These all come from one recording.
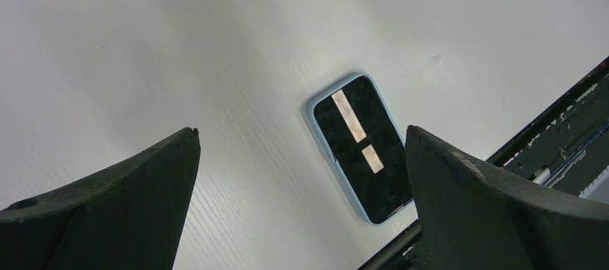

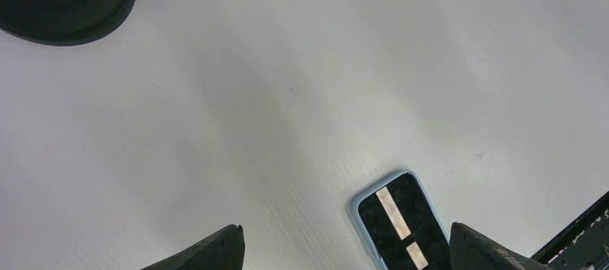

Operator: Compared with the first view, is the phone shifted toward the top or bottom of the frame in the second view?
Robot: Bottom.
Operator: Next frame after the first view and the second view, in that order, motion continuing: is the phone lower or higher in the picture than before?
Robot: Lower.
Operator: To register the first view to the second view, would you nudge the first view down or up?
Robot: Down.
